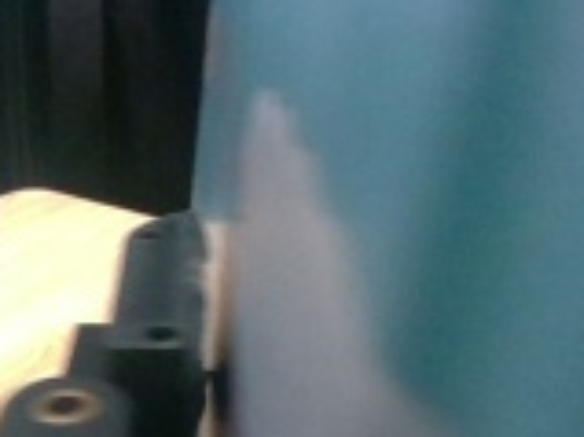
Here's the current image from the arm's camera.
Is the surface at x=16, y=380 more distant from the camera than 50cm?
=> No.
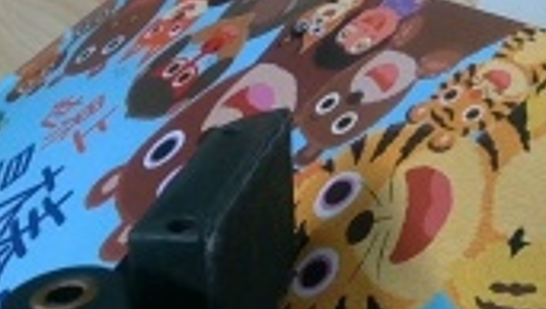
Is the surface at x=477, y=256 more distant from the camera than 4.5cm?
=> Yes.
